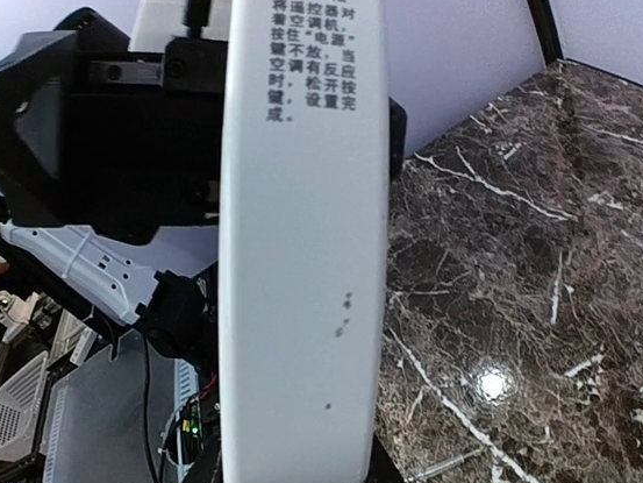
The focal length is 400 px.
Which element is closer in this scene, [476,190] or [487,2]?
[476,190]

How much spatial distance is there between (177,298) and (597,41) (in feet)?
2.472

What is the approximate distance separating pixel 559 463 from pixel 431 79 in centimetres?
56.0

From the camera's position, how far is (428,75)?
0.592 metres

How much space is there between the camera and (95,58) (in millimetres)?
124

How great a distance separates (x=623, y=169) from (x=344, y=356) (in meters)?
0.496

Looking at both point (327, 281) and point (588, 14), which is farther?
point (588, 14)

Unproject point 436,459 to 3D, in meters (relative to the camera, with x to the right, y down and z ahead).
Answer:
(0.103, 0.188, 0.303)

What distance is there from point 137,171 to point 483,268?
0.377 m

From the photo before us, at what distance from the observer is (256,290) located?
6.2 cm

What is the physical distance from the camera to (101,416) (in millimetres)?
560

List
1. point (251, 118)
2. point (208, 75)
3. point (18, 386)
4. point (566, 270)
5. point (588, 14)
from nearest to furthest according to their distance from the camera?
point (251, 118) < point (208, 75) < point (566, 270) < point (588, 14) < point (18, 386)

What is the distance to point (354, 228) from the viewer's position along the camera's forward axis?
65 millimetres

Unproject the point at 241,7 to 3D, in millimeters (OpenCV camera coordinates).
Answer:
(-13, -41, 60)

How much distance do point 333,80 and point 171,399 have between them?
21.89 inches

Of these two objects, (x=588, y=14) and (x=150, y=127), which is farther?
(x=588, y=14)

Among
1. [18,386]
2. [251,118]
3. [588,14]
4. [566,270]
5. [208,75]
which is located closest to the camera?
[251,118]

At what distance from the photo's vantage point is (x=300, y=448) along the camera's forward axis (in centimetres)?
6.4

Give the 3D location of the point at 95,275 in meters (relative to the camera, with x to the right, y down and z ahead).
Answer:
(-0.247, 0.036, 0.389)

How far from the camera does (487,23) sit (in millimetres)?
576

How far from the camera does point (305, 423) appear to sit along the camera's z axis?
6.4cm

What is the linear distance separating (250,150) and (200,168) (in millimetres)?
85

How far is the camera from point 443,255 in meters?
0.454
